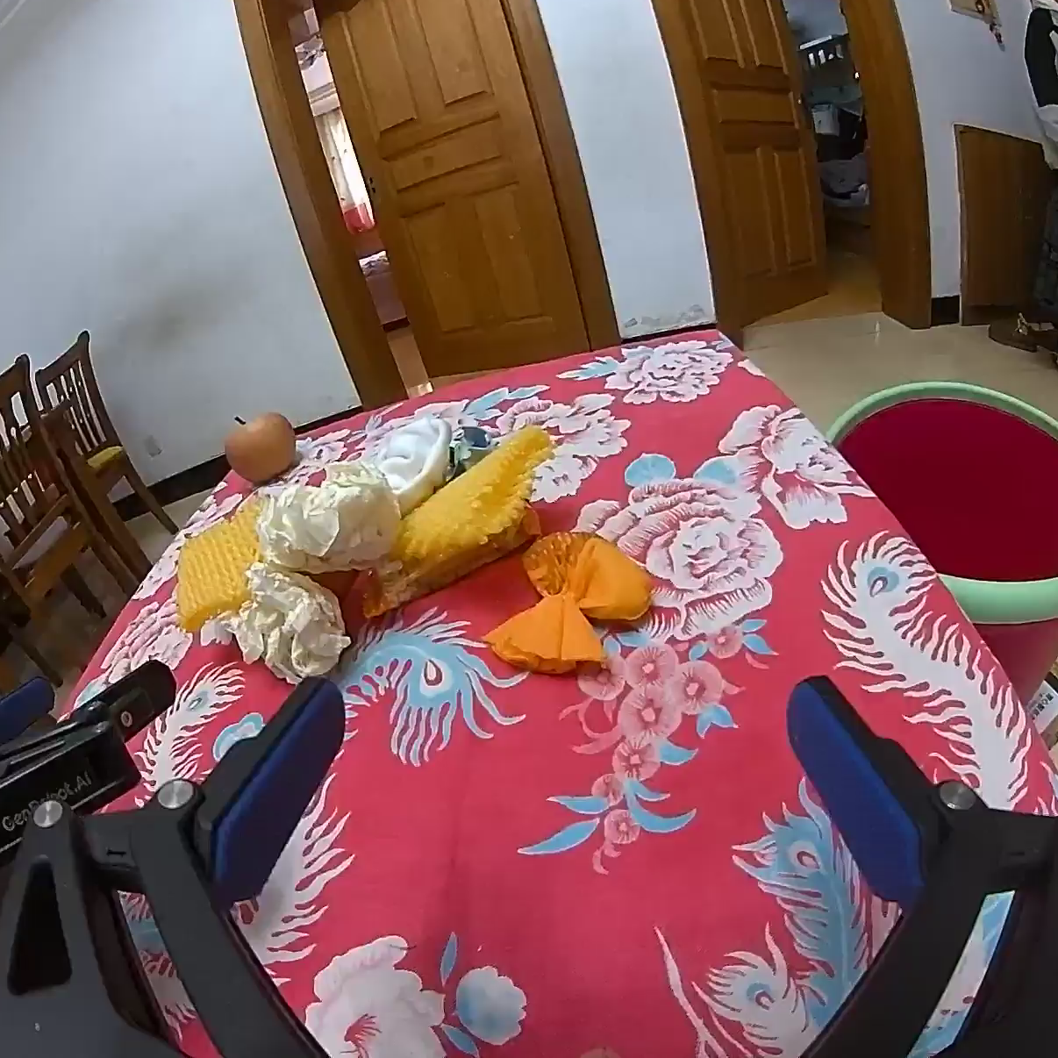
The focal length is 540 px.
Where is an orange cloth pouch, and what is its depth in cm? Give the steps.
Position in the image: (583, 576)
Endpoints: (543, 672), (605, 540)
Apparent size = sqrt((605 - 543)^2 + (672 - 540)^2) = 146 px
Real size ≈ 6.2 cm
Depth = focal length * real size / apparent size = 540 * 6.2 / 146 = 22.9 cm
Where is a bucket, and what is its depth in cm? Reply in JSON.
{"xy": [1017, 513], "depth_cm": 33.9}
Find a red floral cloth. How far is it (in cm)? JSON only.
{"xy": [603, 861], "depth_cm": 14.6}
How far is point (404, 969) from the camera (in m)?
0.122
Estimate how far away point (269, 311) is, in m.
1.657
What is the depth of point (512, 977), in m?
0.118
